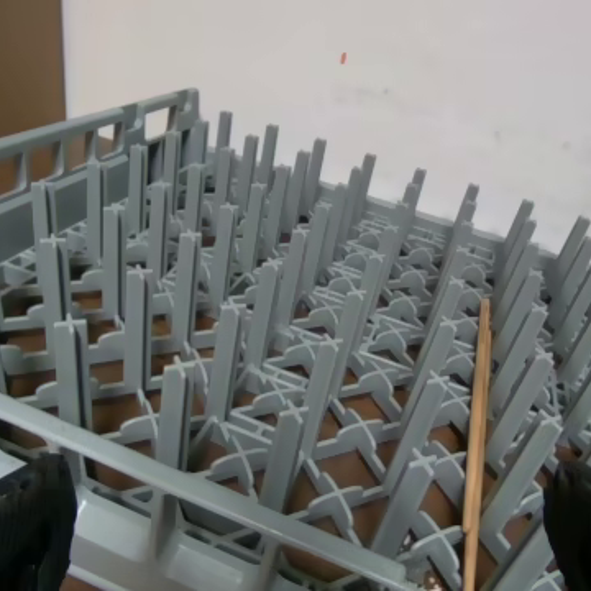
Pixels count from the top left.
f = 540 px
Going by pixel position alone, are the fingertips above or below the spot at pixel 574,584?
above

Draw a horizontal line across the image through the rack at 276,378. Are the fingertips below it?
yes

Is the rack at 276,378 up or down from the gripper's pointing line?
down

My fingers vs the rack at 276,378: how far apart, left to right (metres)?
left: 0.023

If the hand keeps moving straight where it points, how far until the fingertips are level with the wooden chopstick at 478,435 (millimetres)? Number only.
183

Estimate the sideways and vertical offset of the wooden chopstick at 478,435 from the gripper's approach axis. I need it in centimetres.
right: 10.1, down: 14.6

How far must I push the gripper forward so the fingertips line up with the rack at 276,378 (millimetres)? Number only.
218

